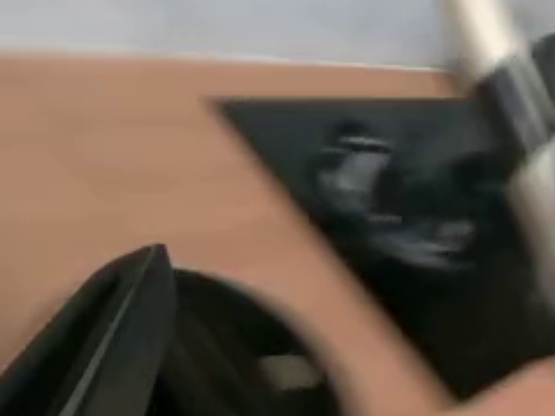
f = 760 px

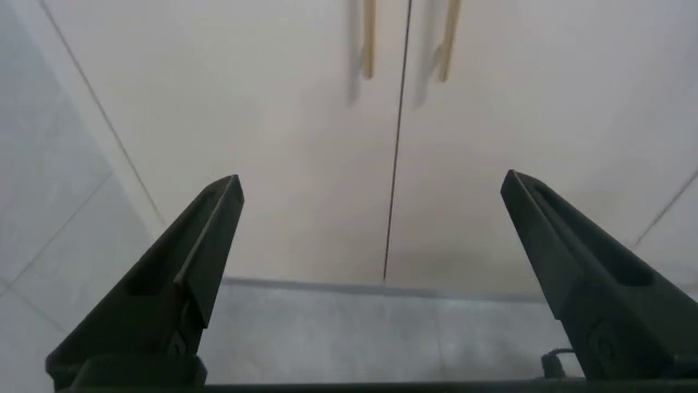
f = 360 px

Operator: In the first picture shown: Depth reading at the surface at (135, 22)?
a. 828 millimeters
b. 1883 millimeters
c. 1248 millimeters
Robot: a
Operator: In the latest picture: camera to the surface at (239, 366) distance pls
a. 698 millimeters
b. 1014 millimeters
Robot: a
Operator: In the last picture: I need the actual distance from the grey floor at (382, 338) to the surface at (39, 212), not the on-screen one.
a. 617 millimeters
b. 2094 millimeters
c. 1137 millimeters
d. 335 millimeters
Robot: a
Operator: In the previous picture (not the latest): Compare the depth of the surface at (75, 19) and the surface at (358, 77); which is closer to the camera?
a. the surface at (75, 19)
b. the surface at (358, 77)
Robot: a
